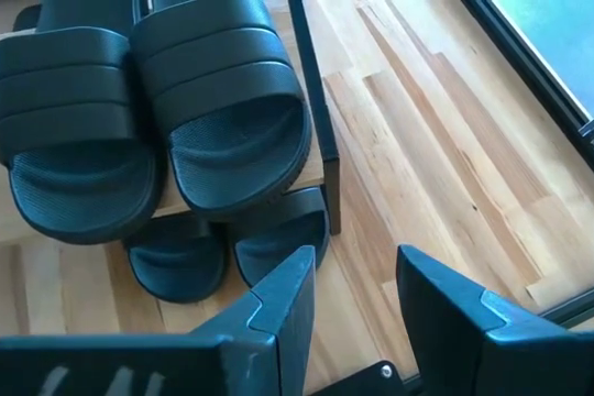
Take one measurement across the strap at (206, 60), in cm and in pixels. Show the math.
Physical size ≈ 8.9 cm
Edge pixels: (142, 75), (280, 43)
Apparent size = √((280 - 142)² + (75 - 43)²) = 142 px
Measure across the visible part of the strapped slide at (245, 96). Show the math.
Physical size ≈ 9.2 cm
Edge pixels: (159, 126), (297, 79)
Apparent size = √((297 - 159)² + (126 - 79)²) = 146 px
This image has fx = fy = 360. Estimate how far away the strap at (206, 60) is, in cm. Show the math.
Distance from the camera = focal length × physical size / apparent size = 360 × 8.9 / 142 = 22.6 cm
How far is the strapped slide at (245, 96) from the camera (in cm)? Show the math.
Distance from the camera = focal length × physical size / apparent size = 360 × 9.2 / 146 = 22.7 cm
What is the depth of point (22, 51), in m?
0.218
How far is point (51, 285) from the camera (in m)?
0.377
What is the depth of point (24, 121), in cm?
21.5
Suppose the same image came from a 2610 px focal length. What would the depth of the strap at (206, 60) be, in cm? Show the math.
Distance from the camera = focal length × physical size / apparent size = 2610 × 8.9 / 142 = 163.6 cm
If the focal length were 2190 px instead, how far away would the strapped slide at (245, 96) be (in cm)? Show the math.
Distance from the camera = focal length × physical size / apparent size = 2190 × 9.2 / 146 = 138.0 cm
